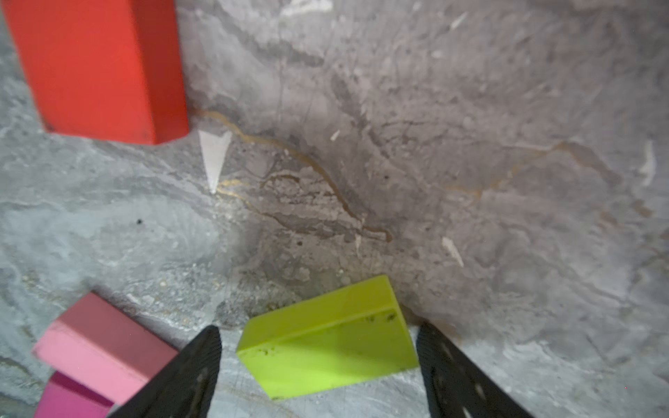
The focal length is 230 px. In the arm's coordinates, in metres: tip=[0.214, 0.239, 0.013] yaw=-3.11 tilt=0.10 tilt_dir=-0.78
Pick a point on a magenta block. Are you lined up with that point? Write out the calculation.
Magenta block: at (68, 400)
Going straight down, the gripper lands at: (322, 339)
Error right in the image ≈ -0.116 m
Error up in the image ≈ -0.034 m
Image right, in the arm's axes = (cos(yaw), sin(yaw)) = (cos(-3.11), sin(-3.11)) = (-1.000, -0.032)
Image up, in the arm's axes = (-sin(yaw), cos(yaw)) = (0.032, -1.000)
Move = error right × image right + error up × image up = -0.116 × (-1.000, -0.032) + (-0.034) × (0.032, -1.000) = (0.115, 0.038) m
Target = tip + move = (0.214, 0.239) + (0.115, 0.038) = (0.329, 0.277) m
Distance to move = √(0.115² + 0.038²) = 0.121 m
Lined up (within 0.02 m)? 0.121 ≥ 0.02, so no
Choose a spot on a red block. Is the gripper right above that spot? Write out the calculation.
Red block: at (97, 68)
Going straight down, the gripper lands at: (322, 339)
Error right in the image ≈ -0.051 m
Error up in the image ≈ 0.090 m
Image right, in the arm's axes = (cos(yaw), sin(yaw)) = (cos(-3.11), sin(-3.11)) = (-1.000, -0.032)
Image up, in the arm's axes = (-sin(yaw), cos(yaw)) = (0.032, -1.000)
Move = error right × image right + error up × image up = -0.051 × (-1.000, -0.032) + 0.090 × (0.032, -1.000) = (0.054, -0.088) m
Target = tip + move = (0.214, 0.239) + (0.054, -0.088) = (0.268, 0.151) m
Distance to move = √(0.054² + (-0.088)²) = 0.103 m
Lined up (within 0.02 m)? 0.103 ≥ 0.02, so no
